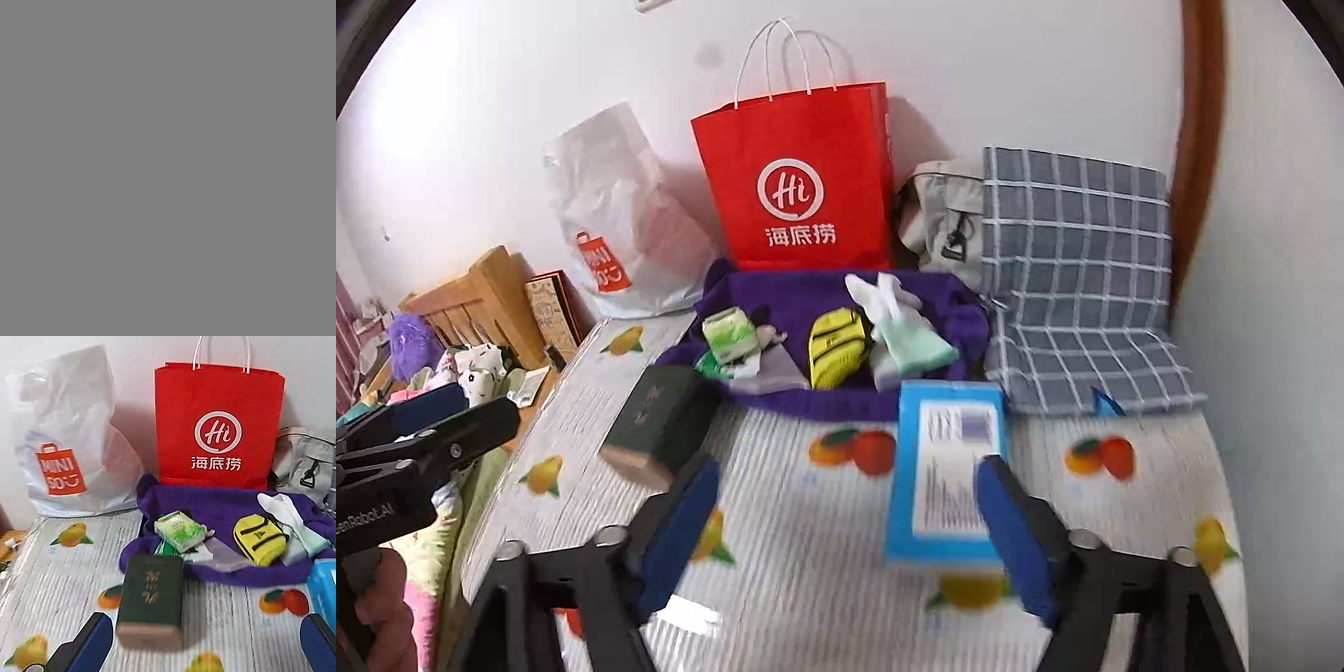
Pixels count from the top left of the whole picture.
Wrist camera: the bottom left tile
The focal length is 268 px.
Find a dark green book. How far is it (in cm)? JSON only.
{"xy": [150, 600], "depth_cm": 31.6}
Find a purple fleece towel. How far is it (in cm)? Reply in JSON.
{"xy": [211, 502], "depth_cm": 53.8}
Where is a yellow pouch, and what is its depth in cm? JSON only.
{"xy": [260, 540], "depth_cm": 42.4}
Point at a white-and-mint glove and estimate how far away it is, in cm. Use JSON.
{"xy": [293, 520], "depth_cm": 42.8}
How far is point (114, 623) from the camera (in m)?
0.354
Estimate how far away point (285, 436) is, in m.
0.512
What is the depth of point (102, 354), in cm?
29.9
